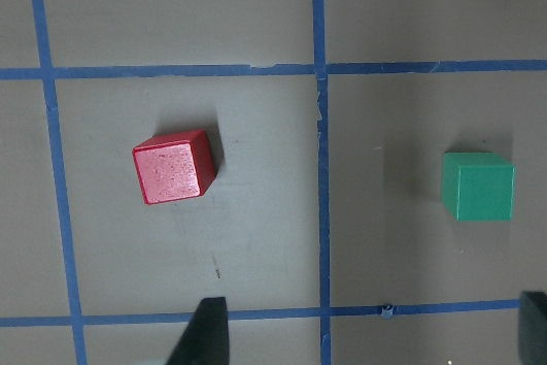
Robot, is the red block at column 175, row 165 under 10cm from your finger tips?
No.

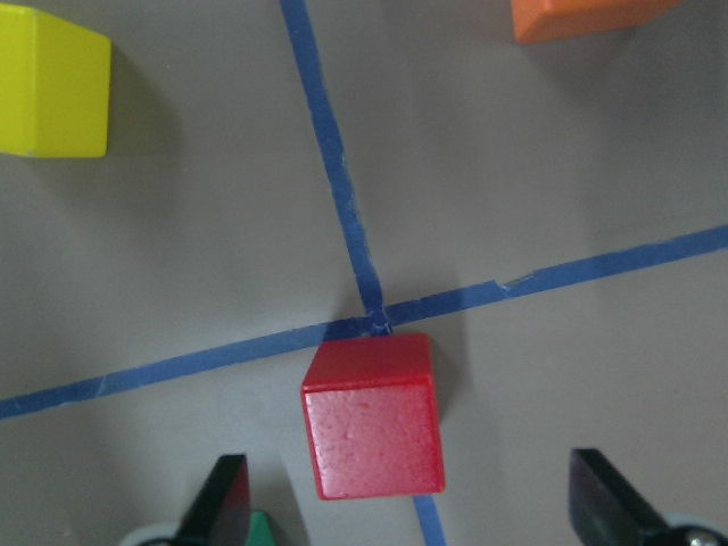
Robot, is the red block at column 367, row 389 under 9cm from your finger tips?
Yes.

